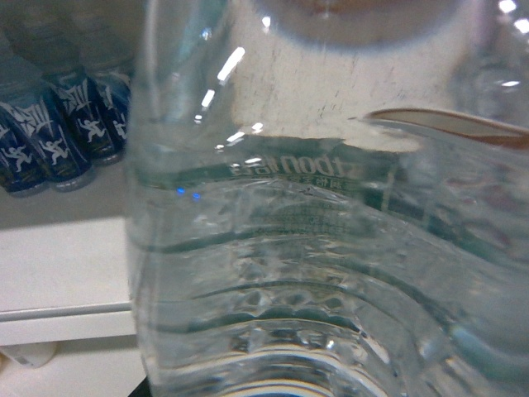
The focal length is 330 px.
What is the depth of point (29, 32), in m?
0.417
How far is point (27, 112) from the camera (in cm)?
41.9
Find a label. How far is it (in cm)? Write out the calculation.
Location: (81, 102)
Endpoints: (67, 74), (108, 156)
Size in pixels = √((108 - 67)² + (156 - 74)²) = 92 px
Physical size ≈ 13.1 cm
Depth = focal length × physical size / size in pixels = 330 × 13.1 / 92 = 47.0 cm
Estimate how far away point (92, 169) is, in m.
0.513
